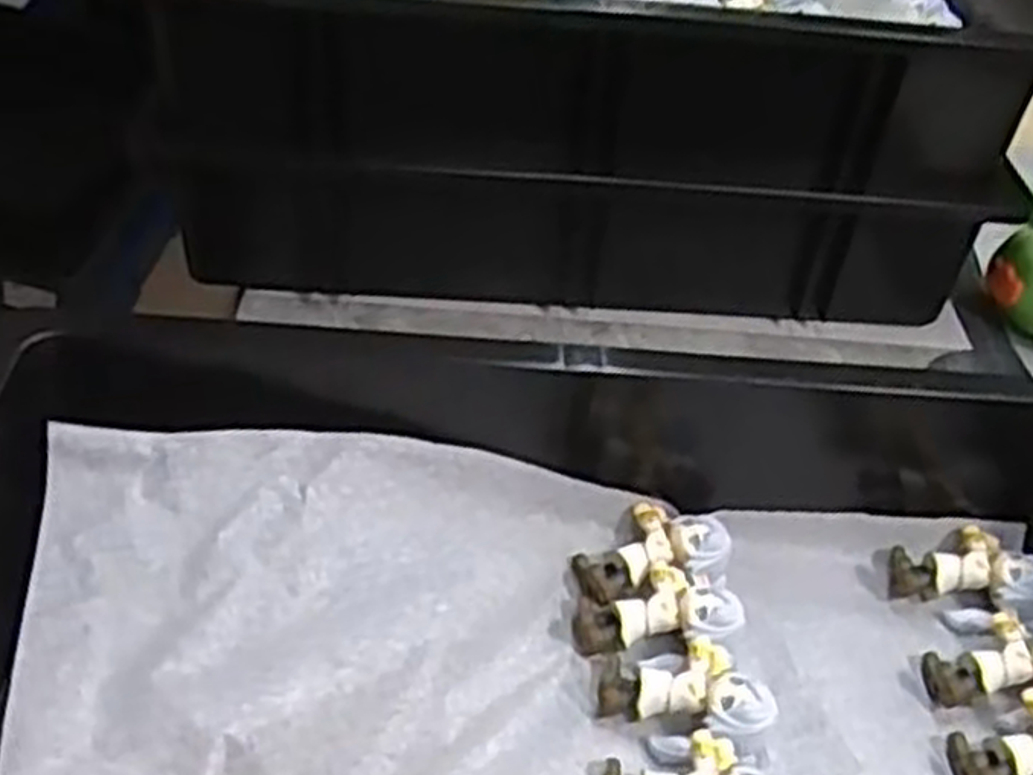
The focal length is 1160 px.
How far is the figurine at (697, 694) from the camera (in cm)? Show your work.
Opposite edges: (596, 684), (777, 708)
Real size ≈ 6.6 cm
Apparent size = √((777 − 596)² + (708 − 684)²) = 183 px
Depth = focal length × real size / apparent size = 1160 × 6.6 / 183 = 41.8 cm
